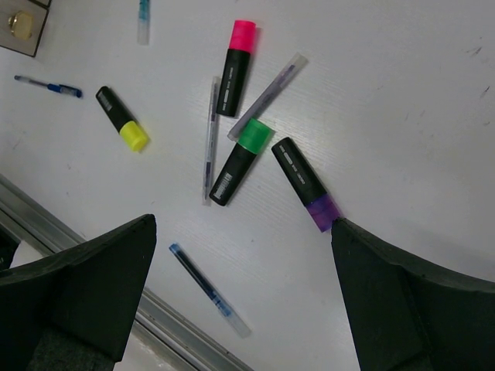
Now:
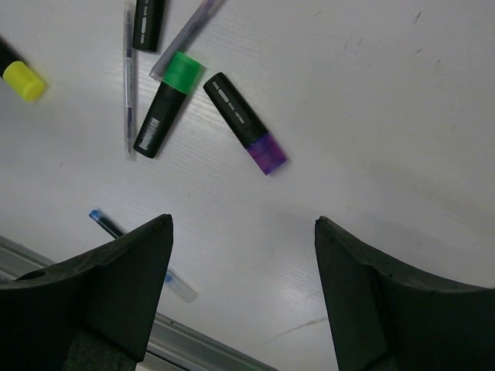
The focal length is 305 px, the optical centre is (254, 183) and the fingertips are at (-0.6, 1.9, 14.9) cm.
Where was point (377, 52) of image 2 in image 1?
[440, 124]
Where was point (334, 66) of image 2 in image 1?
[394, 136]
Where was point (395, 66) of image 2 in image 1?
[459, 138]
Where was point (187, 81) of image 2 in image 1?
[258, 144]
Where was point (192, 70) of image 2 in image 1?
[263, 135]
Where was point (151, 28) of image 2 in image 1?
[232, 98]
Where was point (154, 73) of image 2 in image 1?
[231, 134]
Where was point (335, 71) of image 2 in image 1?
[395, 140]
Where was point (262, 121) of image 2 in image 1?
[322, 183]
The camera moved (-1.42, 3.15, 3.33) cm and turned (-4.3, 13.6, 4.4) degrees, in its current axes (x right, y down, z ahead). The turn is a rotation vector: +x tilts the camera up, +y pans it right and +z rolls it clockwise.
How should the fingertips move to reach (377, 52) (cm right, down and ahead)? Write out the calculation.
In image 1: (440, 124)
Lens distortion: small
Without the rotation = (440, 124) rotated by (4.3, -13.6, -4.4) degrees = (349, 97)
Disparity in y = 97 - 52 = 45 px
Pixels from centre = 97 - 183 = -86 px
Depth = (focal length × move down - pixels from centre × move ahead) / disparity = (305 × 3.15 - (-86) × 3.33) / 45 = (960.75 - (-286.38)) / 45 = 1247.13 / 45 = 27.7 cm
Right of the camera ≈ 11.4 cm
Down from the camera ≈ -12.0 cm
Offset = (right, down, depth) - fingertips = (11.4, -12.0, 27.7) - (-0.6, 1.9, 14.9) = (12.0, -13.9, 12.8) cm
Between the fingers? no
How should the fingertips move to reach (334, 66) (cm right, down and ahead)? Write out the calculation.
In image 1: (394, 136)
Lens distortion: small
Without the rotation = (394, 136) rotated by (4.3, -13.6, -4.4) degrees = (311, 109)
Disparity in y = 109 - 66 = 43 px
Pixels from centre = 109 - 183 = -74 px
Depth = (focal length × move down - pixels from centre × move ahead) / disparity = (305 × 3.15 - (-74) × 3.33) / 43 = (960.75 - (-246.42)) / 43 = 1207.17 / 43 = 28.1 cm
Right of the camera = (x - centre x) × depth / focal length = (334 - 254) × 28.1 / 305 = 7.4 cm
Down from the camera = (y - centre y) × depth / focal length = (66 - 183) × 28.1 / 305 = -10.8 cm
Offset = (right, down, depth) - fingertips = (7.4, -10.8, 28.1) - (-0.6, 1.9, 14.9) = (8.0, -12.7, 13.2) cm
Between the fingers? no
